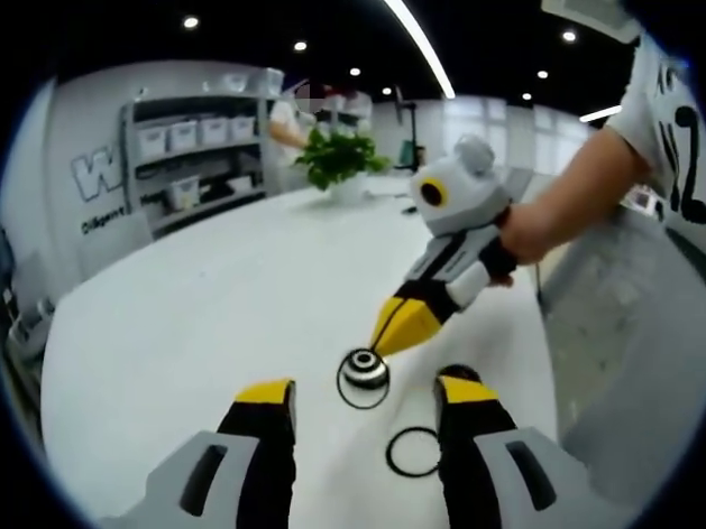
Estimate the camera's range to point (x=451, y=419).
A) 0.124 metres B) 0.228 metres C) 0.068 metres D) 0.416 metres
C
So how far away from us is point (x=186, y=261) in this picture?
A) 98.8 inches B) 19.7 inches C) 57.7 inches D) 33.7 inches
B
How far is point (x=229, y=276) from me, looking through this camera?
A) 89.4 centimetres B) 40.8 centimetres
B
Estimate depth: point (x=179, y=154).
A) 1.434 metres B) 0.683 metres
A
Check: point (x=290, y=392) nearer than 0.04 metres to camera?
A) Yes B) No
B
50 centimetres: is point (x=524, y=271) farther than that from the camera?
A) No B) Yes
A
